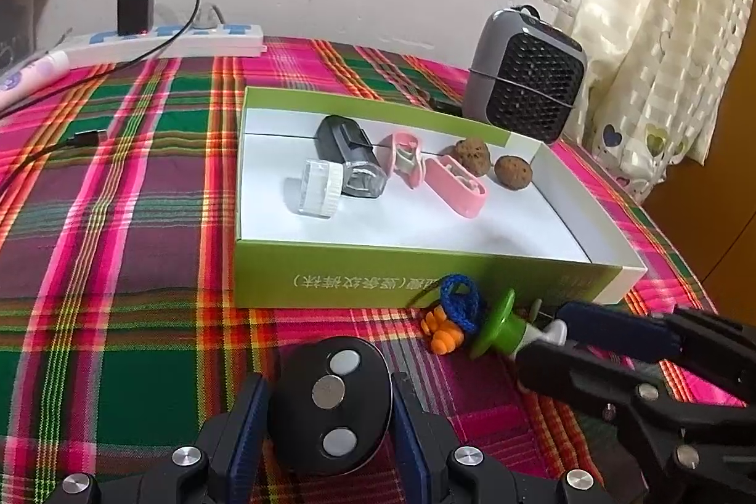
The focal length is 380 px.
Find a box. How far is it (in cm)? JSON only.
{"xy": [546, 242], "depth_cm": 22.3}
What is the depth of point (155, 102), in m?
0.252
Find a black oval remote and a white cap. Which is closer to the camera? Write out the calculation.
Black oval remote: pixel (331, 400), depth ≈ 11.0 cm
White cap: pixel (324, 175), depth ≈ 17.1 cm
Depths: 11.0 < 17.1
Answer: black oval remote
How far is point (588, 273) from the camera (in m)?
0.163
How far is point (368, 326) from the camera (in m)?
0.153
